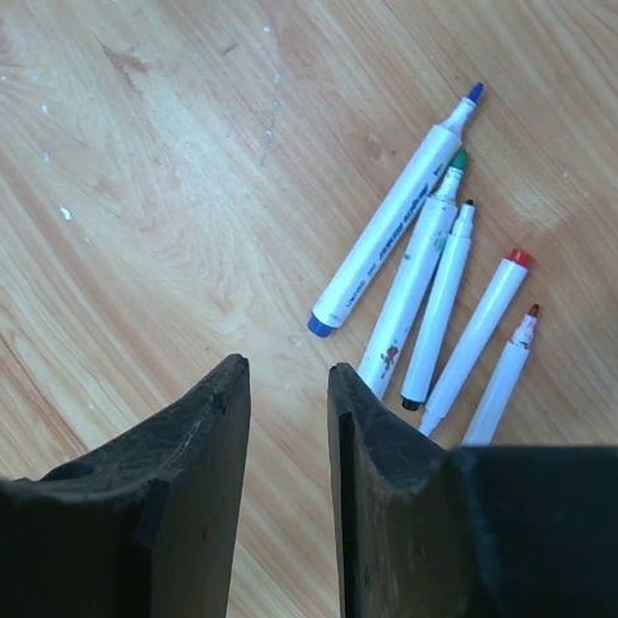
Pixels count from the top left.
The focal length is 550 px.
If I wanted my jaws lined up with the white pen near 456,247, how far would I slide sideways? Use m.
Close to 0.061 m right.
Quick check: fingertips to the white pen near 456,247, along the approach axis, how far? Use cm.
6.8 cm forward.
